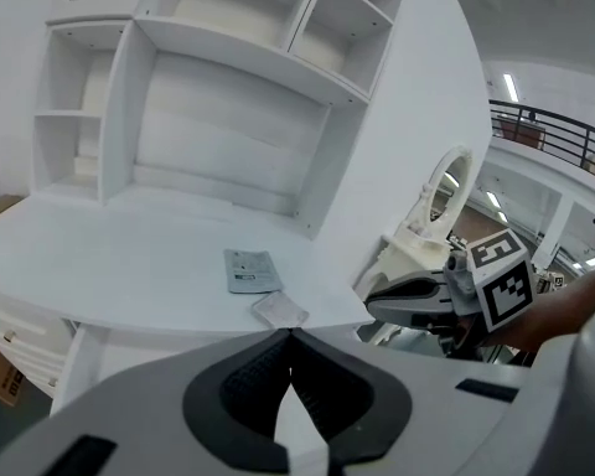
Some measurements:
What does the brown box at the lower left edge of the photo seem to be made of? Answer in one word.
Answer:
Cardboard
Length of the straight line joining the sachet at pixel x=253, y=273 and the spot at pixel x=358, y=224? I need it in centimeters. Round it. Just the number.
Answer:
85
how far away is the spot at pixel x=360, y=283 from the camera in this shot
I need it in centimeters. Round it. Just the number.
Answer:
139
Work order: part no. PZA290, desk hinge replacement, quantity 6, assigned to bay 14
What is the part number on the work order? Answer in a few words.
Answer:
PZA290
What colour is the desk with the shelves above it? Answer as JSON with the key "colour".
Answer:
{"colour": "white"}
Depth reading at the packet at pixel x=280, y=311? I need it in centimeters. Round it. Just the number.
Answer:
32
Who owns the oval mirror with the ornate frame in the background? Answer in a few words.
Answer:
Can't tell from the photo
